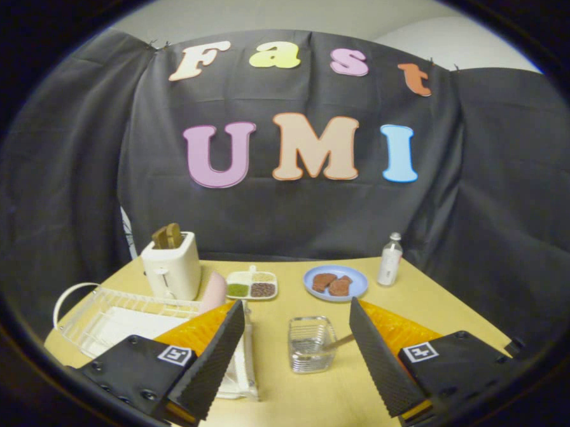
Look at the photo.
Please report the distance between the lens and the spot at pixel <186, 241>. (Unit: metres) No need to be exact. 0.59 metres
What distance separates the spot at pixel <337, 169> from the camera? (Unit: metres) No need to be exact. 0.88 metres
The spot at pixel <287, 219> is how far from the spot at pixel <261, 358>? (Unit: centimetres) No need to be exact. 67 centimetres
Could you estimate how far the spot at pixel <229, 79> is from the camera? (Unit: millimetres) 746 millimetres
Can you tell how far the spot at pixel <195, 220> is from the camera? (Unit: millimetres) 872 millimetres
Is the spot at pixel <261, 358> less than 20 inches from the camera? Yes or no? yes
